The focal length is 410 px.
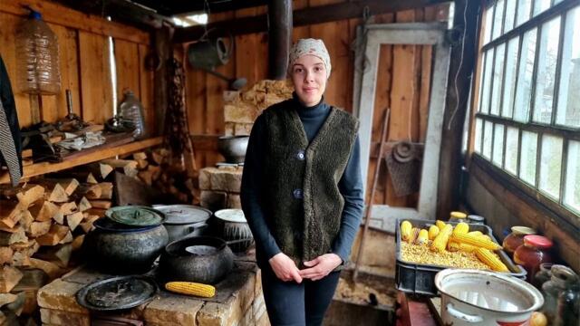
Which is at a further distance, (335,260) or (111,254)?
(111,254)

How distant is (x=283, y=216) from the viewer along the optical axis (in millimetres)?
1717

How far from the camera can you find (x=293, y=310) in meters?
1.73

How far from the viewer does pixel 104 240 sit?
2.26 m

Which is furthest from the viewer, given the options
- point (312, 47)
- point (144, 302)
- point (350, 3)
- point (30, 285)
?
point (350, 3)

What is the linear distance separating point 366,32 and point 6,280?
3589 millimetres

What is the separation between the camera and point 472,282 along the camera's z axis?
5.66 ft

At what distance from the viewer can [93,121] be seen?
3771mm

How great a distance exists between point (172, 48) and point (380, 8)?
2.31 meters

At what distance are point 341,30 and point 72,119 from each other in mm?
2695

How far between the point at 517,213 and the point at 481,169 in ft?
3.27

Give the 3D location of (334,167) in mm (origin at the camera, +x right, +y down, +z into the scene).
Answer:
(189, 21, 1713)

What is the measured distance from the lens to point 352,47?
13.6ft

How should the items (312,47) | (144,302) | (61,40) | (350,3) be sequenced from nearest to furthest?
(312,47)
(144,302)
(61,40)
(350,3)

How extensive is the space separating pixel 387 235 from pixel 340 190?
109 inches

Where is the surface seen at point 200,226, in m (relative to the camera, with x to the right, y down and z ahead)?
(-0.59, 0.42, 2.70)

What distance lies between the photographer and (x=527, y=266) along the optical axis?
197 cm

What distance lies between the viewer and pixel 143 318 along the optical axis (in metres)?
2.00

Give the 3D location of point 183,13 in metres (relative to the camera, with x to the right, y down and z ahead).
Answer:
(-1.19, -1.67, 4.54)

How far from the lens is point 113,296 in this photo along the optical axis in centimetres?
205

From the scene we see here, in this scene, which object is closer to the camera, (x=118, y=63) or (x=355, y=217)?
(x=355, y=217)

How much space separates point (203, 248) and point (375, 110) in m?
2.58
